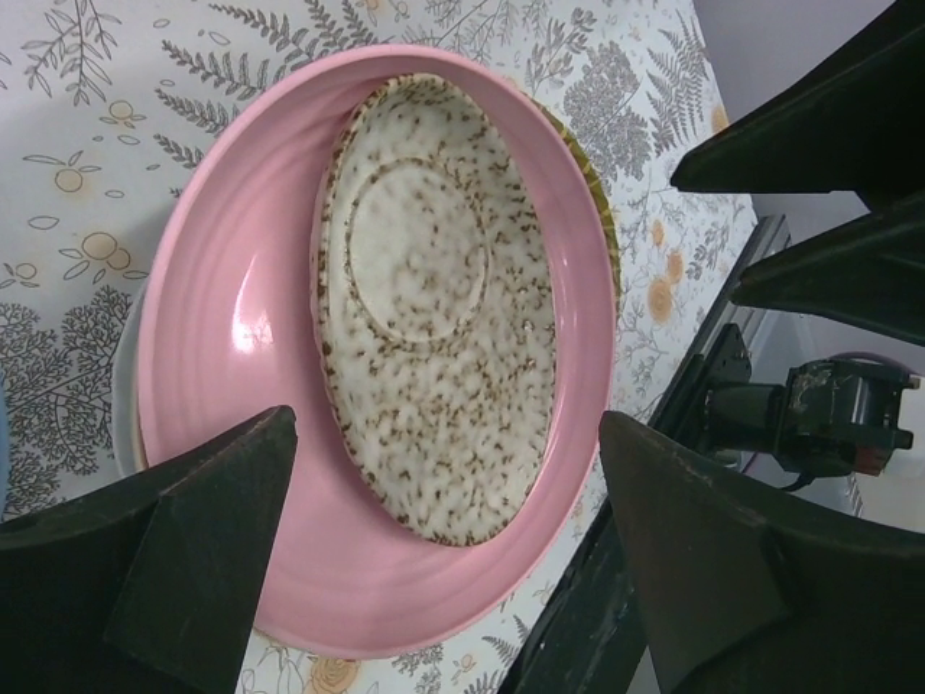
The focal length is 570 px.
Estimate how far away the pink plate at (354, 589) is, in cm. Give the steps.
Real span ≈ 18.3 cm
Edges: (336, 656), (415, 46)
Span in the image = √((415 - 336)² + (656 - 46)²) = 615 px
Depth = focal length × real span / span in the image = 570 × 18.3 / 615 = 17.0 cm
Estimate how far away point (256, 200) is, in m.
0.153
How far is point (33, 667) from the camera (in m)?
0.061
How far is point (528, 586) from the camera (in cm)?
36.3
